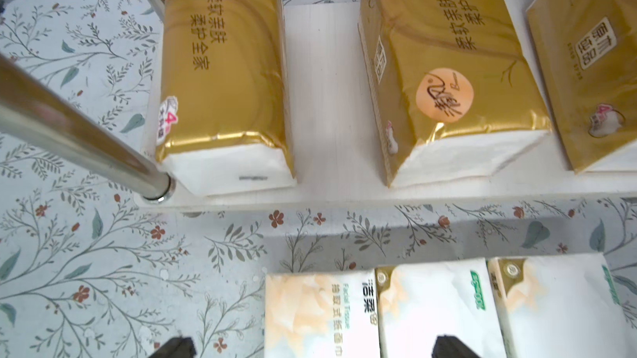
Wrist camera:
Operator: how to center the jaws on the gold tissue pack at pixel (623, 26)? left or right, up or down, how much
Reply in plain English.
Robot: In the plane at right angles to the fingers, the tool must move to align with the gold tissue pack at pixel (623, 26) by 194 mm to the right and 106 mm up.
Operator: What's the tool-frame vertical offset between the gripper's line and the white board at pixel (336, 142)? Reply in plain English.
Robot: To line the gripper up with the white board at pixel (336, 142) in its own frame, it must move 30 mm up.
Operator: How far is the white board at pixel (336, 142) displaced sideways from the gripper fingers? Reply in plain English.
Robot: The lateral move that lines the hand up with the white board at pixel (336, 142) is 14 mm to the right.
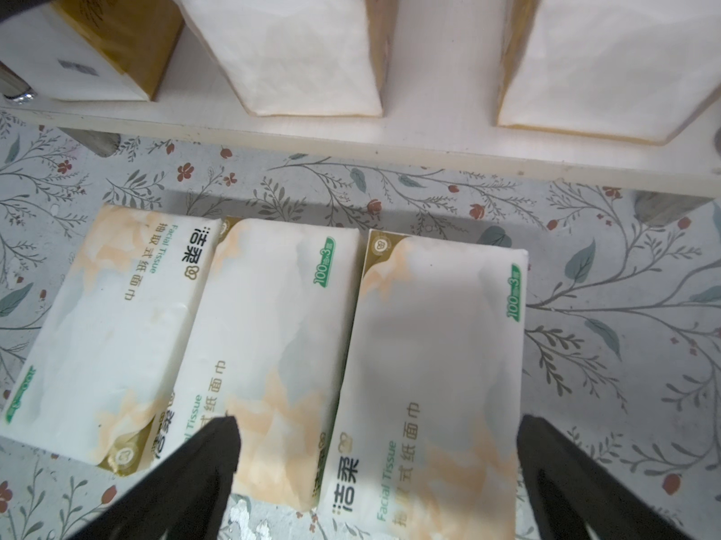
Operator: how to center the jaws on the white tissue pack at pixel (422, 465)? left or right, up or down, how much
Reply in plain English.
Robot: In the plane at right angles to the fingers, the tool must move to align with the white tissue pack at pixel (422, 465) by 19 mm to the right and 46 mm down.
